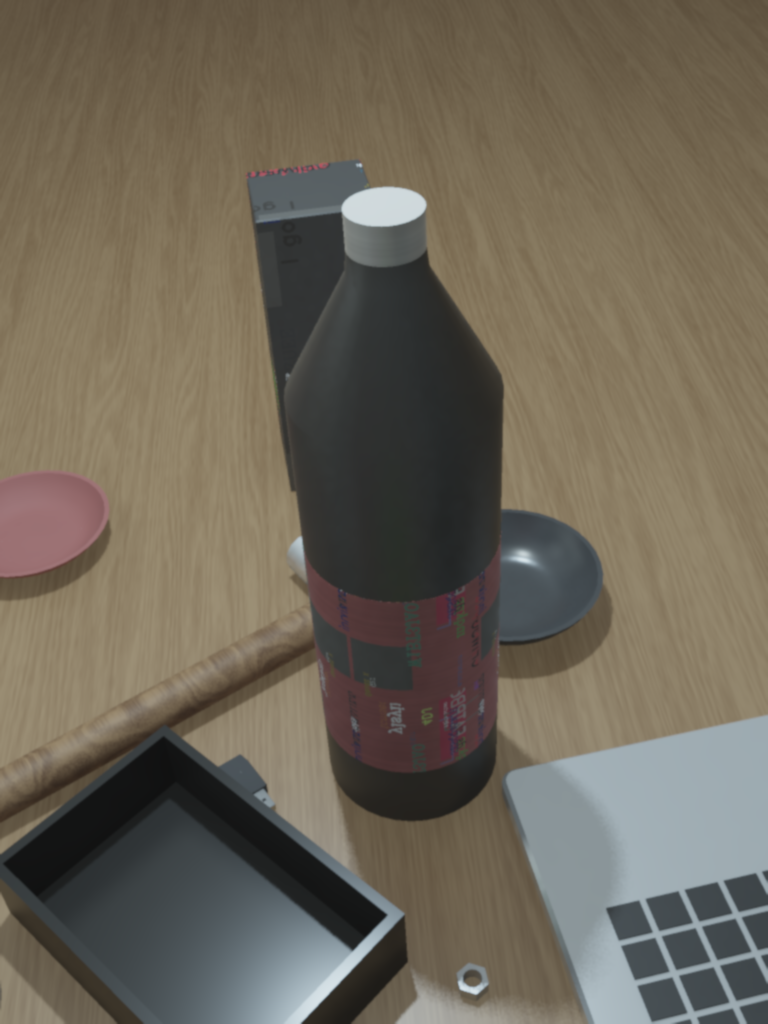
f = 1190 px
**Question:** Need depth of the bottle at [400, 520] from the camera. Answer in mm.
**Answer:** 463 mm.

**Question:** Is the nut at [476, 973] nearer to the point the photo was taken from than the bowl at [47, 520]?
**Answer:** Yes.

**Question:** What's the range from the camera to the hammer at [157, 707] (mm)?
**Answer:** 628 mm.

**Question:** Please determine whether the spot at [670, 347] is closer to the camera than the spot at [137, 992].
**Answer:** No.

**Question:** Where along the depth axis is the spot at [360, 754], counting from the camera (mm)?
**Answer:** 570 mm.

**Question:** Range to the spot at [92, 1] (mm)?
**Answer:** 1600 mm.

**Question:** How much more distant from the viewpoint is the spot at [699, 143] than the spot at [175, 755] (mm)?
**Answer:** 577 mm.

